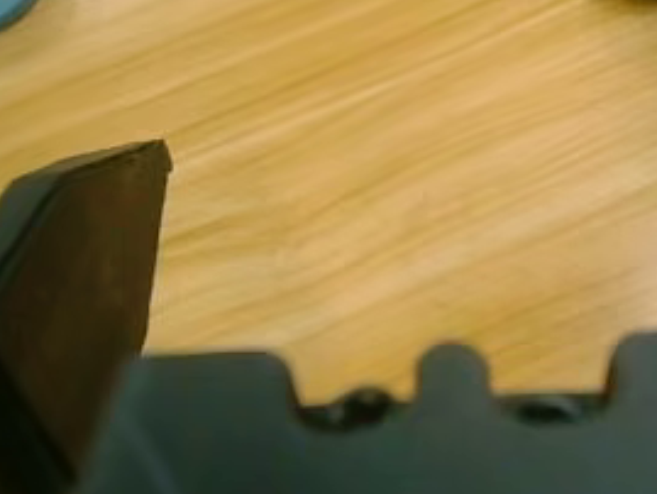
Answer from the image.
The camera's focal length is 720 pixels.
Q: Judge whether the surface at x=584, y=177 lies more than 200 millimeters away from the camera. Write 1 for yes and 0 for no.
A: 1
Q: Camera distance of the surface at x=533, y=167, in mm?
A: Approx. 313 millimeters
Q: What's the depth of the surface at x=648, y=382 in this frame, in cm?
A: Approx. 5.3 centimeters
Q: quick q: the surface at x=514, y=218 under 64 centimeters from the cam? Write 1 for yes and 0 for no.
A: 1
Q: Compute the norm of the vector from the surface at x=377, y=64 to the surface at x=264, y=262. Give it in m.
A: Approx. 0.104 meters
